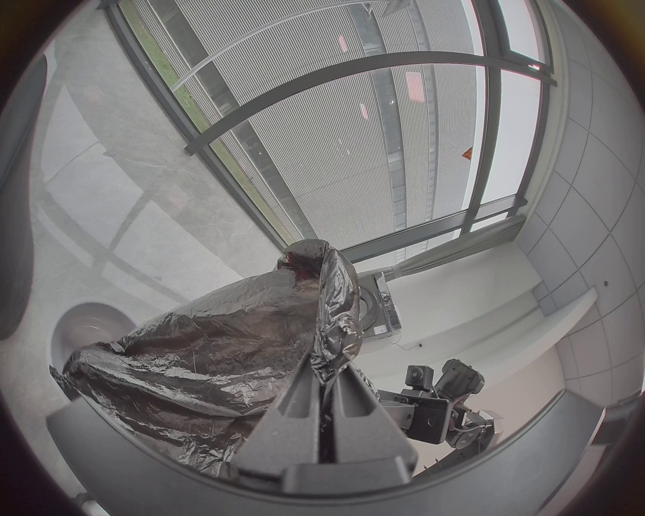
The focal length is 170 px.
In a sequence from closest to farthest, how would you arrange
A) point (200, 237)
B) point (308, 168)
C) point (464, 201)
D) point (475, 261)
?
point (200, 237), point (308, 168), point (464, 201), point (475, 261)

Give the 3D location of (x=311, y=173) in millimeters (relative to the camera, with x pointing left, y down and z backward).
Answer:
(78, -584, -1118)

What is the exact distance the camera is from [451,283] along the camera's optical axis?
1772 mm

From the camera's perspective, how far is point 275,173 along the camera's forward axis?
3.534 ft

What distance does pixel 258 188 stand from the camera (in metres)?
1.151

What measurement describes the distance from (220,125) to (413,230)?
1.816m

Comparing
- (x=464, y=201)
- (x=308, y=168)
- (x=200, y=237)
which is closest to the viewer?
(x=200, y=237)

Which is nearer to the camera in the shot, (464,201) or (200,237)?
(200,237)

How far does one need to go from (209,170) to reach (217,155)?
0.119m

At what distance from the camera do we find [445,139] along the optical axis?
95.6 cm

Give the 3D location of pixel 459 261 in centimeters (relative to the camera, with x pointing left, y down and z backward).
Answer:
(-172.6, 4.1, -184.5)

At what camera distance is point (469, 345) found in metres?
1.449

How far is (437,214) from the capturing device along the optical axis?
1.577m

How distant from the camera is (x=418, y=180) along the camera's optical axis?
1.241 m

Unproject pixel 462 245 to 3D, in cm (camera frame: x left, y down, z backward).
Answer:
(-162.8, -14.7, -168.5)

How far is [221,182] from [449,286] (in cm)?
245.4

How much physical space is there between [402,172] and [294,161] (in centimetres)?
81.0

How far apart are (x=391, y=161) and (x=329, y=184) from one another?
0.483 metres

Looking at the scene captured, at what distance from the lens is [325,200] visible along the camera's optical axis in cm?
131.4

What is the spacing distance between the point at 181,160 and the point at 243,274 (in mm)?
738

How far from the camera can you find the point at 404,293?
1.932m

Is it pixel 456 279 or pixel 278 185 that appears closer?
pixel 278 185

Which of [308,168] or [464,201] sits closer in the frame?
[308,168]
